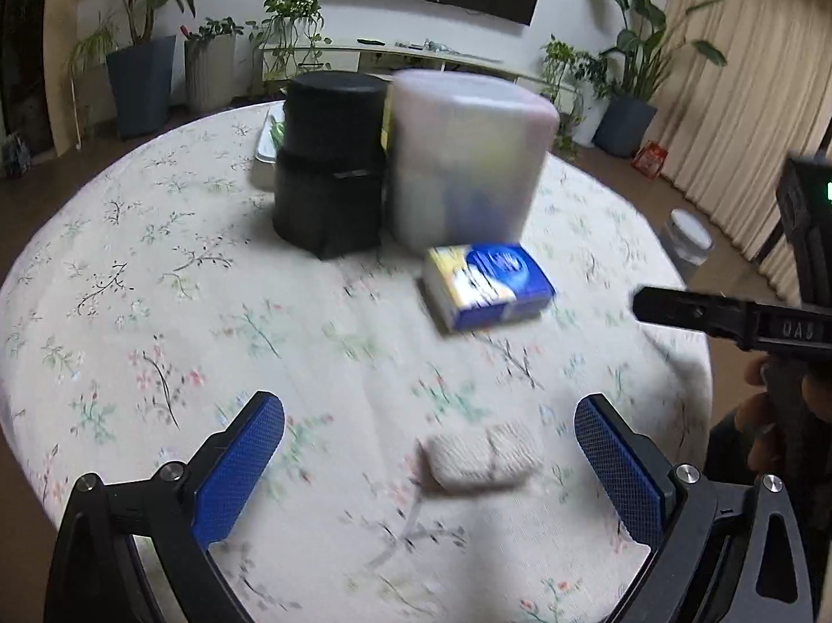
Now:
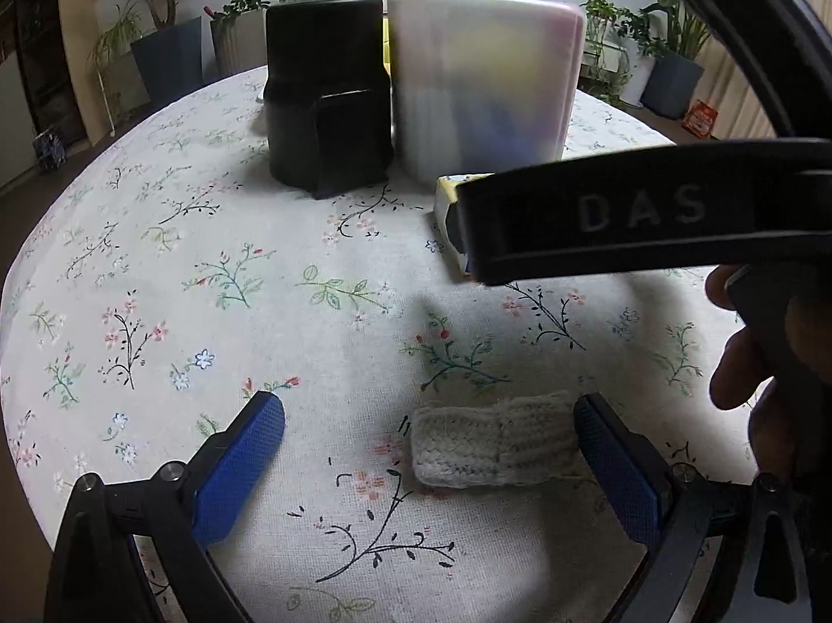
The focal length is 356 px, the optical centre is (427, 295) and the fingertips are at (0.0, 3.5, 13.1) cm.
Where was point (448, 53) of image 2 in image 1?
[443, 146]
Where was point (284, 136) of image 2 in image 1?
[293, 202]
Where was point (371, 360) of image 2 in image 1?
[386, 400]
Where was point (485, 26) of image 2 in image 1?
[476, 126]
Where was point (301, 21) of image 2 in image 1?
[316, 103]
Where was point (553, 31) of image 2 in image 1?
[532, 131]
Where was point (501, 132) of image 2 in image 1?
[481, 212]
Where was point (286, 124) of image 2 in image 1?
[296, 192]
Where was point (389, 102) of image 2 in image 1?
[383, 176]
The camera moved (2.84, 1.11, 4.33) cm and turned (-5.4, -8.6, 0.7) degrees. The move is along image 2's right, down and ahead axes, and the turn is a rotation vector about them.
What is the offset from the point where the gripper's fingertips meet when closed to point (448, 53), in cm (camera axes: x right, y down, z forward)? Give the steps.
Match in image 1: (443, 146)
Lens distortion: noticeable, but triangulation still works here
Without the rotation = (443, 146) rotated by (5.4, 8.6, -0.7) degrees = (497, 101)
Parallax in x = 497 - 448 = 49 px
Pixels from centre = 497 - 427 = 70 px
Depth = (focal length * move right - pixels from centre * move ahead) / parallax = (356 * 2.84 - 70 * 4.33) / 49 = (1011.04 - 303.1) / 49 = 707.94 / 49 = 14.4 cm
Right of the camera ≈ 1.0 cm
Down from the camera ≈ -11.8 cm
From the fingertips = (right, down, depth) - fingertips = (1.0, -11.8, 14.4) - (0.0, 3.5, 13.1) = (1.0, -15.3, 1.3) cm
Between the fingers? no
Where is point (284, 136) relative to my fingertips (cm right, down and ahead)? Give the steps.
Match in image 1: (293, 202)
Lens distortion: too large to triangulate
Depth by eye ≈ 18.1 cm
Right of the camera ≈ -8.4 cm
Down from the camera ≈ -9.3 cm
From the fingertips = (right, down, depth) - fingertips = (-8.4, -9.3, 18.1) - (0.0, 3.5, 13.1) = (-8.4, -12.8, 5.0) cm
Between the fingers? no
